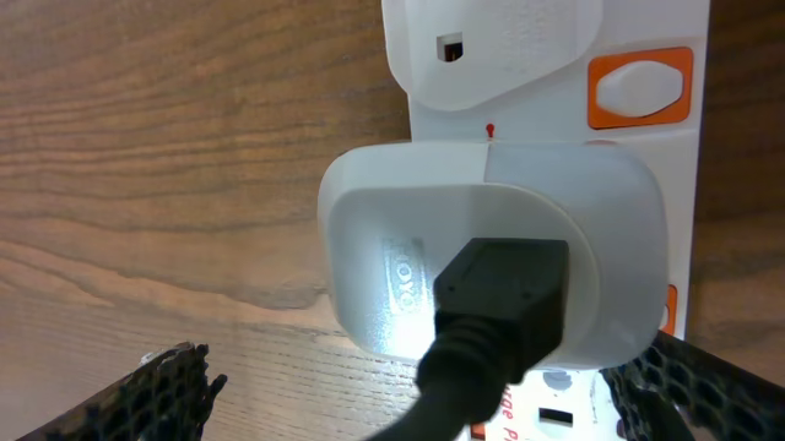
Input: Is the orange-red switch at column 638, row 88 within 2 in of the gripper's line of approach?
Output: No.
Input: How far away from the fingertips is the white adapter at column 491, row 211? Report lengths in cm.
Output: 4.8 cm.
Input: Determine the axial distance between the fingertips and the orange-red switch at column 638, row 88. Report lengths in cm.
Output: 1.7 cm.
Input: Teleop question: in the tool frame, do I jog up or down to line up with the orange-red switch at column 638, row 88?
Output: Up.
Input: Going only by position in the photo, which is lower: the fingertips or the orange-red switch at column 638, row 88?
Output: The fingertips.
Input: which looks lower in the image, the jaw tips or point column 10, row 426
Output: Point column 10, row 426.
